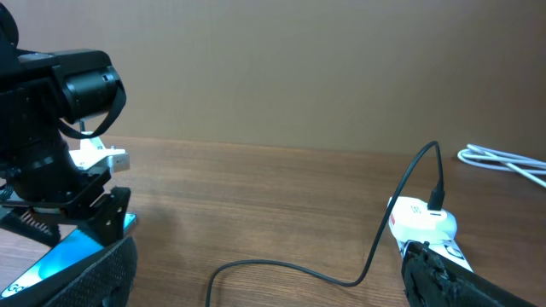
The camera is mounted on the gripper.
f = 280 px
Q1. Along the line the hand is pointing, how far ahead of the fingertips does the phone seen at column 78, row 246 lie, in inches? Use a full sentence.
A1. Moving straight along its axis, the tool tip reaches the level of the phone seen at column 78, row 246 after 7.4 inches.

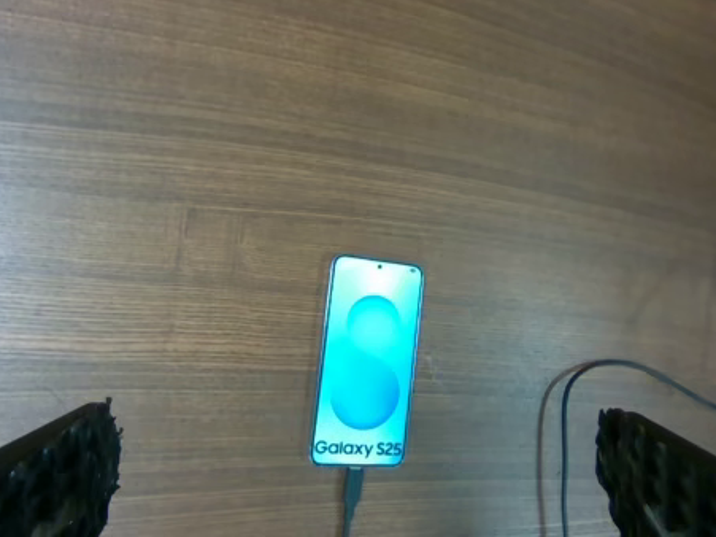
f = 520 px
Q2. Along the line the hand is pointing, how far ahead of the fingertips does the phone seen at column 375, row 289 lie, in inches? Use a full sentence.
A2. Moving straight along its axis, the tool tip reaches the level of the phone seen at column 375, row 289 after 9.9 inches.

